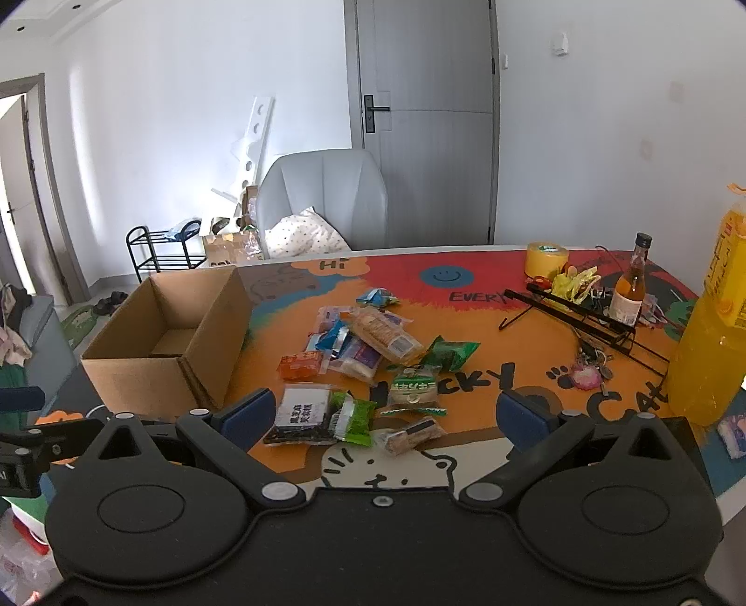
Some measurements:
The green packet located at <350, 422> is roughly 3.7 cm across.
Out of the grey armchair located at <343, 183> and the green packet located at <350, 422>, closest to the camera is the green packet.
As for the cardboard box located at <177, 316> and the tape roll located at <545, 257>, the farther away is the tape roll.
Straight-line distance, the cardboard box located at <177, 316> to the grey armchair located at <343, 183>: 84.9 cm.
